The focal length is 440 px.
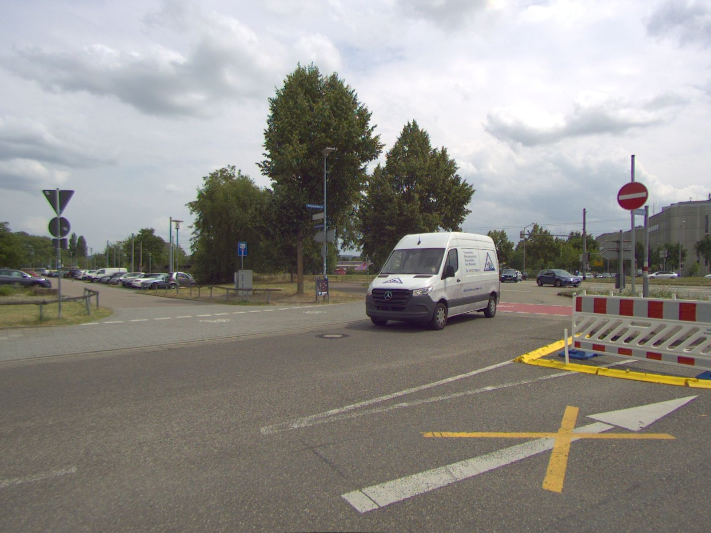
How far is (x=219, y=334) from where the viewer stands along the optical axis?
391 inches

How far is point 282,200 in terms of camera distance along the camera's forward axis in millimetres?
22724

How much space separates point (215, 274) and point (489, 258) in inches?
1435

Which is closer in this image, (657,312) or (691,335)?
(657,312)

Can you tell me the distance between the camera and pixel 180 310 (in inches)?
579

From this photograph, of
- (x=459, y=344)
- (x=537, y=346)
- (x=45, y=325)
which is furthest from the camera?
(x=45, y=325)

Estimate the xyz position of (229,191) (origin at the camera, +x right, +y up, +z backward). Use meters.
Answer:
(-11.95, 6.87, -41.27)

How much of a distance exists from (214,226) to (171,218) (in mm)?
16724

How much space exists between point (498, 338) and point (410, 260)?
5022mm

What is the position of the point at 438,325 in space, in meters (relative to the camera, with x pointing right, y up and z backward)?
(2.12, -1.45, -11.29)

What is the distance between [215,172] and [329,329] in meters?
46.7

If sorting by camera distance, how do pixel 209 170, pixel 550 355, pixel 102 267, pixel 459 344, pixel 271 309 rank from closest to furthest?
1. pixel 550 355
2. pixel 459 344
3. pixel 271 309
4. pixel 209 170
5. pixel 102 267

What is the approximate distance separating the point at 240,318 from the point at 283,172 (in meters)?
9.94

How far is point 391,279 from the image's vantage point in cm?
1181

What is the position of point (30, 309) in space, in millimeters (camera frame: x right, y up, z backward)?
(-10683, -1353, -13988)

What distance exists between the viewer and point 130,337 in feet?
30.3

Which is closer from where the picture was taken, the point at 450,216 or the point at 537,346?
the point at 537,346

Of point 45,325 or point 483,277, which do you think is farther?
point 483,277

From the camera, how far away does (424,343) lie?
8.75m

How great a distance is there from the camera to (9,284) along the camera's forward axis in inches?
1119

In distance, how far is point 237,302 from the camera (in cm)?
1925

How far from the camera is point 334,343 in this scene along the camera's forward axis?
8660 mm

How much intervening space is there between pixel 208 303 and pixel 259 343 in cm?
1071
